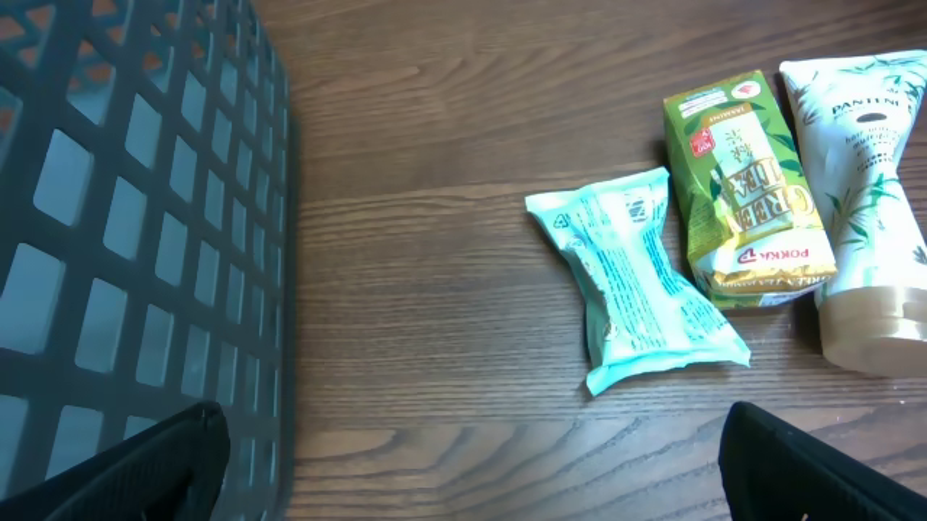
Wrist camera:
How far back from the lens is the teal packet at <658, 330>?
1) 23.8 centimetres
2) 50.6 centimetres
1)

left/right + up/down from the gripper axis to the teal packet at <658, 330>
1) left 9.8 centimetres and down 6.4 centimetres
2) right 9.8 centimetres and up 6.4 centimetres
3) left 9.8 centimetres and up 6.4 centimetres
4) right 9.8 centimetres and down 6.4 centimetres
4)

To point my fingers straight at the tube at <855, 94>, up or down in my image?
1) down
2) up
2)

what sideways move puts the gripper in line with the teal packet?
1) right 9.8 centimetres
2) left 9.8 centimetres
1)

